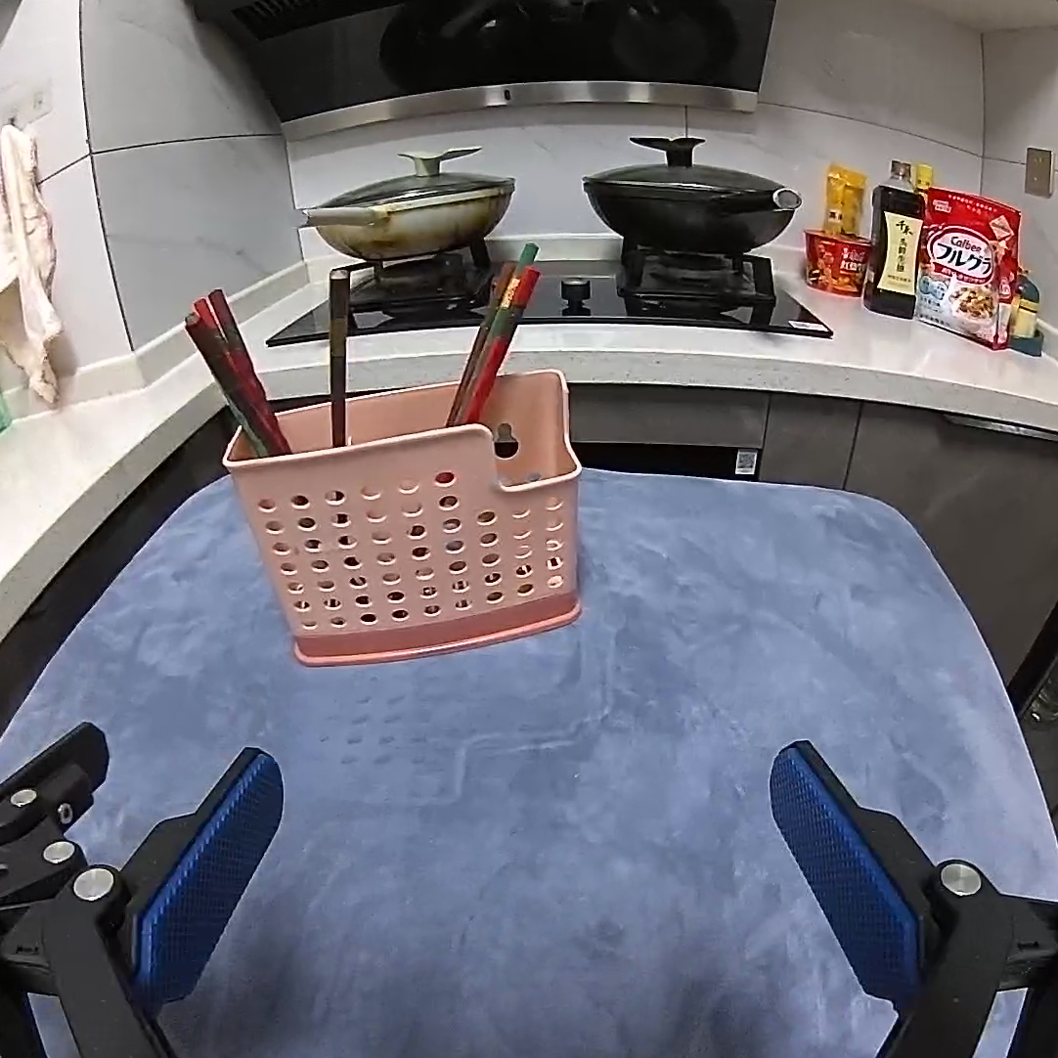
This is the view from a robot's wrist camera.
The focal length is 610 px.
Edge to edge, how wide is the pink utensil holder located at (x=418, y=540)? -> 17.7 centimetres
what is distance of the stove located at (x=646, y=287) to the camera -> 78.5 centimetres
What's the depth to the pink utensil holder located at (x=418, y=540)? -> 31.7 centimetres
